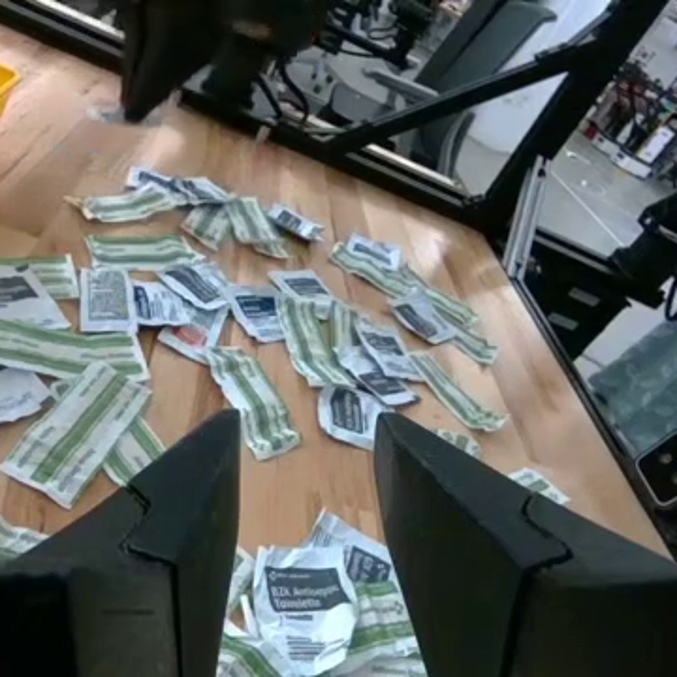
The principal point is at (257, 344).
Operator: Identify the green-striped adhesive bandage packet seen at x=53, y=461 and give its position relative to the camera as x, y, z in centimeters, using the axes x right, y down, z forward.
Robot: (-8.9, 5.2, 26.7)
